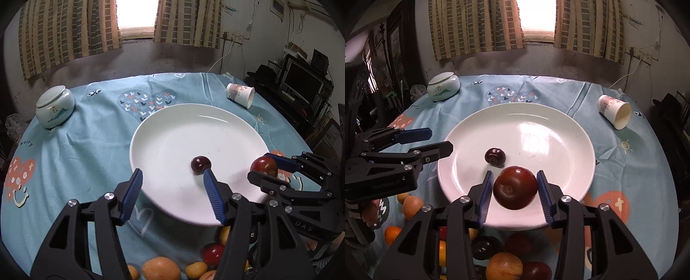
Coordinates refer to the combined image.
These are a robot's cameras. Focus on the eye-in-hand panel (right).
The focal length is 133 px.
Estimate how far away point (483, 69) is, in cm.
100.2
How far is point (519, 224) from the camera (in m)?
0.12
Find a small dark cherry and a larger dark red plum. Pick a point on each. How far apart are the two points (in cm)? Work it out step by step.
Small dark cherry: pixel (495, 156), depth ≈ 19.5 cm
Larger dark red plum: pixel (515, 190), depth ≈ 9.5 cm
Offset in the image plane ≈ 3.3 cm
Depth offset = 19.5 - 9.5 = 10.0 cm
Distance = √(offset in the image plane² + depth offset²) = √(3.3² + 10.0²) = 10.5 cm
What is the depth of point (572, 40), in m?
0.57
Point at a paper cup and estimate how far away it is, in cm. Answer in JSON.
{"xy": [614, 112], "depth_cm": 23.0}
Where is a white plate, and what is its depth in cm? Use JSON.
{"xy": [539, 133], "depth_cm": 25.6}
